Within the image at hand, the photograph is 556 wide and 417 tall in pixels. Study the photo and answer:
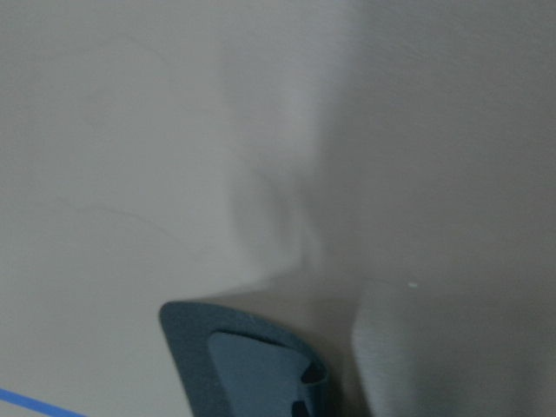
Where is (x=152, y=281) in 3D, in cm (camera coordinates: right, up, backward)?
(-6.0, -3.6, -19.2)

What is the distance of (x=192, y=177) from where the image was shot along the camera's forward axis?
0.17 m

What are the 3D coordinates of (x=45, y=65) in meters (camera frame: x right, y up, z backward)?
(-0.102, 0.062, -0.175)

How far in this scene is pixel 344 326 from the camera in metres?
0.17

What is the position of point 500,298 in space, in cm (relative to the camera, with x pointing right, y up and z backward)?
(7.9, -3.2, -14.1)

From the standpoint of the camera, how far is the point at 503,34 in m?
0.12

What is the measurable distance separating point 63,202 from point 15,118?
45mm

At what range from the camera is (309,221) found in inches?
6.15

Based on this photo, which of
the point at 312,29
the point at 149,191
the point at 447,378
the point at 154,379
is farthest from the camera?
the point at 154,379

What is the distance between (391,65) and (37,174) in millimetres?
170

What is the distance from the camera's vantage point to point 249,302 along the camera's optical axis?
17.7cm

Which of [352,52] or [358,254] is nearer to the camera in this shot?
[352,52]

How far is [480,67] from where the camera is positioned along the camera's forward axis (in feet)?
0.40

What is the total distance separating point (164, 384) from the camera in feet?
0.69

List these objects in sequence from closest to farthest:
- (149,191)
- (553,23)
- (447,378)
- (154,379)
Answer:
(553,23) → (447,378) → (149,191) → (154,379)

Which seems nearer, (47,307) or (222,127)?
(222,127)

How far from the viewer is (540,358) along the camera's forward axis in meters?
0.14

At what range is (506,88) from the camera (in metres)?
0.12

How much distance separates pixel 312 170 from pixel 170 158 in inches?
2.41

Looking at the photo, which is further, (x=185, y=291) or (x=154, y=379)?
(x=154, y=379)

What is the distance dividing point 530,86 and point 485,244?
52 mm

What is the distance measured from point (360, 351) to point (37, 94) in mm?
181

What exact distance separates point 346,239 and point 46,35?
0.15 metres
